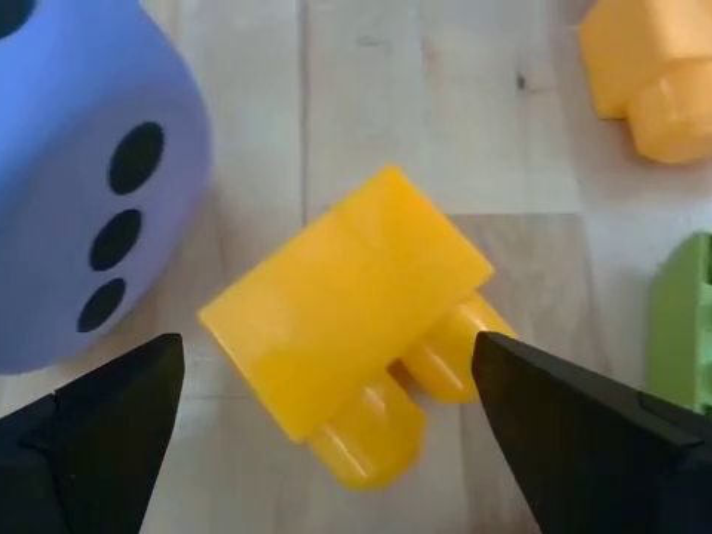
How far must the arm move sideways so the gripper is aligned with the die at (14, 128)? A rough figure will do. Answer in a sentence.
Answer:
I need to move sideways to line up with the die at (14, 128), and the move is 5 cm left.
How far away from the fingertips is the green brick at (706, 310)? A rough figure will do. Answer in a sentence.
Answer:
The Euclidean distance from the gripper fingertips to the green brick at (706, 310) is 10 cm.
